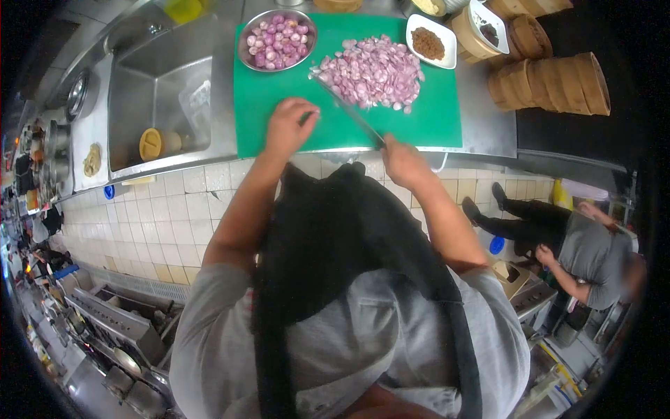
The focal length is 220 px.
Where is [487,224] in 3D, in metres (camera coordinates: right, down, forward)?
(1.472, 0.163, 1.514)

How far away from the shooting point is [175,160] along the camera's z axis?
0.506 meters

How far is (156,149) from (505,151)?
1.289 meters

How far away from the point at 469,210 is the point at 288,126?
5.440 feet

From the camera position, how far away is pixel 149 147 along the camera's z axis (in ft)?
2.045

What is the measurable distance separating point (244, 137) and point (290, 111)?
14.8cm

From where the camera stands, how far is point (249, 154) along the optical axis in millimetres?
480

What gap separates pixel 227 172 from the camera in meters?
1.323

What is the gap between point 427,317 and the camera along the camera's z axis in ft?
0.528

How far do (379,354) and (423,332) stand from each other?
4.8 cm

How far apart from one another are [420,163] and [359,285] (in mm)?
282

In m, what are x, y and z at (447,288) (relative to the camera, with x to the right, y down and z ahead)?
(0.126, 0.084, 0.183)

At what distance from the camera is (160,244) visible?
146.0cm

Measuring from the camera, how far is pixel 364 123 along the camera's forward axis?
426 millimetres

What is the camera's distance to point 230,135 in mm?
488

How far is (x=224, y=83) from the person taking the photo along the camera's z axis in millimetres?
455

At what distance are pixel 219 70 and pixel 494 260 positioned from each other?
6.782 ft

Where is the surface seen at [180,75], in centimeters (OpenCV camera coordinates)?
(-65.3, -59.2, 66.9)
